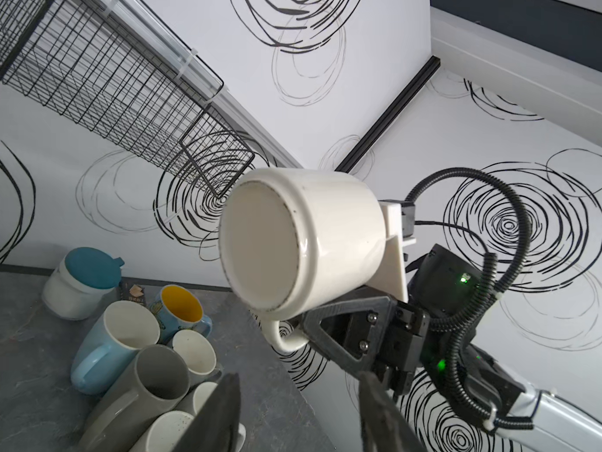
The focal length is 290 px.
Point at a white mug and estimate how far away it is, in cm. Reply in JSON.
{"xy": [301, 228], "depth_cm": 14.4}
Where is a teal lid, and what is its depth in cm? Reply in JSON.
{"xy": [91, 266], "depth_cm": 47.3}
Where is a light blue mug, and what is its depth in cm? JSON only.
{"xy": [173, 299], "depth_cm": 52.6}
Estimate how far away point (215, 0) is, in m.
0.445
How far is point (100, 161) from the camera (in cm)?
50.1
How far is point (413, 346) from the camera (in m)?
0.230
